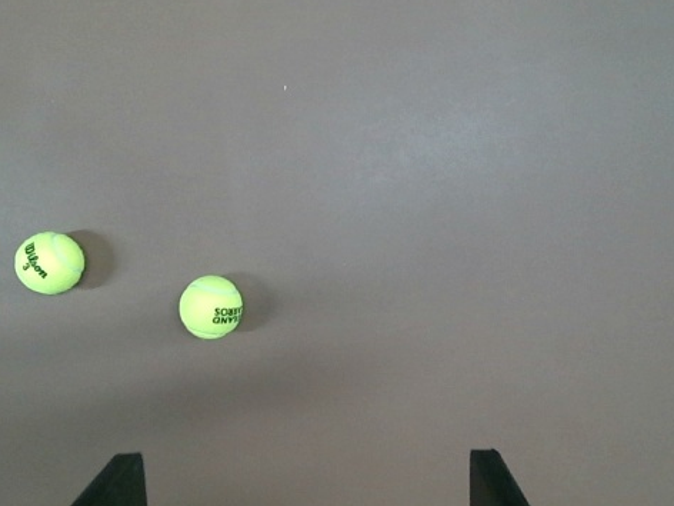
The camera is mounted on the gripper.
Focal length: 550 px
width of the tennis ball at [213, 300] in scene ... 67 mm
